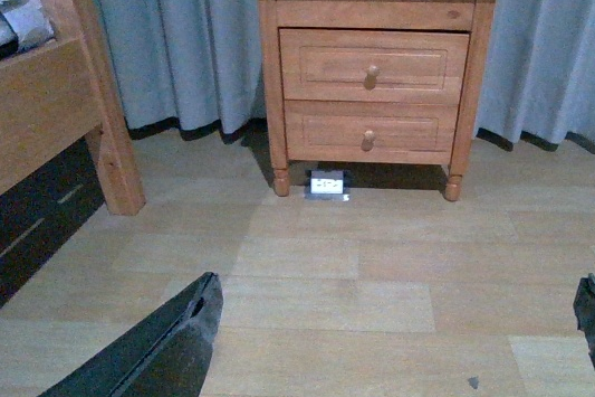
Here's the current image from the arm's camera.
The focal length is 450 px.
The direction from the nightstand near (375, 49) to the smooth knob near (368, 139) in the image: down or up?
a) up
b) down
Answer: b
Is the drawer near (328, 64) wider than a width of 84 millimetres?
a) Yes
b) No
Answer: a
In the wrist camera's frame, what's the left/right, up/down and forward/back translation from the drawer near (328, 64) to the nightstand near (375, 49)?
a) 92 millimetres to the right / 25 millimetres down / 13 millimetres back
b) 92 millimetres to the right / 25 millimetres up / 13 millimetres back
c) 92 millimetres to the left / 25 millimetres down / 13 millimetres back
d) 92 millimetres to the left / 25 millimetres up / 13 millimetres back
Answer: b
